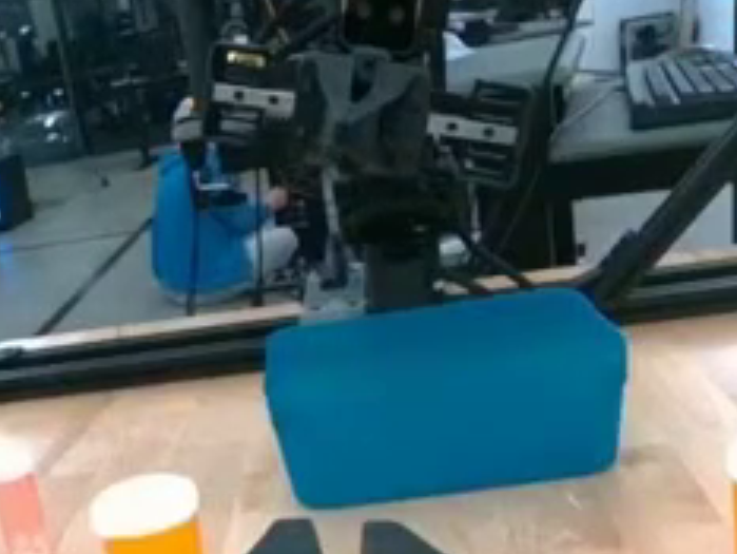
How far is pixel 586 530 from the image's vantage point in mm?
478

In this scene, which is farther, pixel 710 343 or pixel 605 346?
pixel 710 343

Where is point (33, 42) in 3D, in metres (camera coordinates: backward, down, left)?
(-5.149, -1.175, 1.695)

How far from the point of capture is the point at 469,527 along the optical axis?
0.494 m

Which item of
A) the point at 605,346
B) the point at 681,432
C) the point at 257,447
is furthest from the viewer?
the point at 257,447

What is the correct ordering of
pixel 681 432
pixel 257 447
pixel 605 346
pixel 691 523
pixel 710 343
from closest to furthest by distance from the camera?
pixel 691 523, pixel 605 346, pixel 681 432, pixel 257 447, pixel 710 343

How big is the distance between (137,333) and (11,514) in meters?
0.409

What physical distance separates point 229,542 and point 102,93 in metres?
4.977

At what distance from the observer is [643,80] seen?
133.2cm

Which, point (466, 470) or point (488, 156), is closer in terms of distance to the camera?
point (466, 470)

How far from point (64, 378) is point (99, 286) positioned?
3.951 metres

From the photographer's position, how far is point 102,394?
753mm

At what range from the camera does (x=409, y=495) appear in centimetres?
52.8

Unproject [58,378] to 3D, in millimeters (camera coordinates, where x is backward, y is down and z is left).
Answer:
(-766, 77, 239)

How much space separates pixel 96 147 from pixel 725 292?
16.300ft

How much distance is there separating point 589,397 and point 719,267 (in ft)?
1.056

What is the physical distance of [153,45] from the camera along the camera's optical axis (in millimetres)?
5193

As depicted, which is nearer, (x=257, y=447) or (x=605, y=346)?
(x=605, y=346)

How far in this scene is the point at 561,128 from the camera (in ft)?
3.880

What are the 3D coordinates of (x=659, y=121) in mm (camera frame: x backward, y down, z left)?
(-1138, -158, -299)

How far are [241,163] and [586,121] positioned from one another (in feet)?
2.255

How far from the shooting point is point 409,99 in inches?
22.30

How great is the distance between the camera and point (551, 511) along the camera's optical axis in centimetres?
50.2
